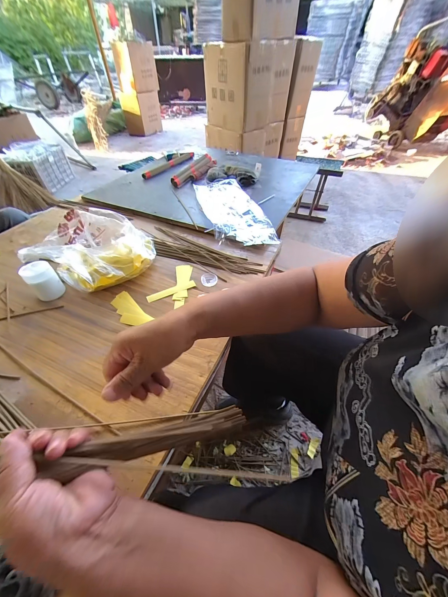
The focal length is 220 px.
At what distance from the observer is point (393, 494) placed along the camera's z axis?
148 millimetres

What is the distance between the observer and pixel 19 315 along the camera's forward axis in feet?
1.442

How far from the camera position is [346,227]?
151.5 cm

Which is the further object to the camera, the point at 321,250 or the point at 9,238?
the point at 321,250

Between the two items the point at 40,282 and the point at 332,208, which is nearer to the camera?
the point at 40,282

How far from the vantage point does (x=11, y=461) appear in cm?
15.6

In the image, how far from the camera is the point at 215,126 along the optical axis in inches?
69.36

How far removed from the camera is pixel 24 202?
162.9 centimetres

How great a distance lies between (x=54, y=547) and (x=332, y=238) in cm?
161.9

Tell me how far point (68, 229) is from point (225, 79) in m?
1.649

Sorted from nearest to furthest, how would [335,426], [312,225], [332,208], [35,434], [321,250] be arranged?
[35,434] → [335,426] → [321,250] → [312,225] → [332,208]

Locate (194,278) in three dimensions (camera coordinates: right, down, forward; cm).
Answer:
(-7.1, -4.4, 53.1)

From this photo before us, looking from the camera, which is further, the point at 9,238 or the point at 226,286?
the point at 9,238

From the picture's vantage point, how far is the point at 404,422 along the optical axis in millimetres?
170

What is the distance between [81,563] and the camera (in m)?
0.134

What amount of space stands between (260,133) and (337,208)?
76.4 cm

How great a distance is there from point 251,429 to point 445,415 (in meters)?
0.650

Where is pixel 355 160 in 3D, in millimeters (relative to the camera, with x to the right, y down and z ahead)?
(1253, -1311, 2320)

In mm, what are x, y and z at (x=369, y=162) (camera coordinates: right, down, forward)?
(1389, -1281, 2312)

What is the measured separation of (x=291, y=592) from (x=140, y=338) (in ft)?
0.794

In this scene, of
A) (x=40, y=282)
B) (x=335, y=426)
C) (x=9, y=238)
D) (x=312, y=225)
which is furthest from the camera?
(x=312, y=225)

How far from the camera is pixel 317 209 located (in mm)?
1658

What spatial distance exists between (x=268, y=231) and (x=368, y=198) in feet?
5.398
